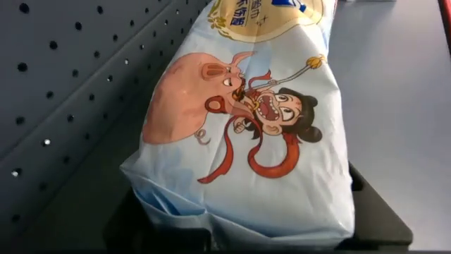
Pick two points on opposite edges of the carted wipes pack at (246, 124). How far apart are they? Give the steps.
Physical size: about 6.3 cm
Edges: (144, 124), (342, 124)
Apparent size = 342 - 144 = 198 px
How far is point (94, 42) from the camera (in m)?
0.185
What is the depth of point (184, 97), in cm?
7.8
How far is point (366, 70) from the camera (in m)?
0.224
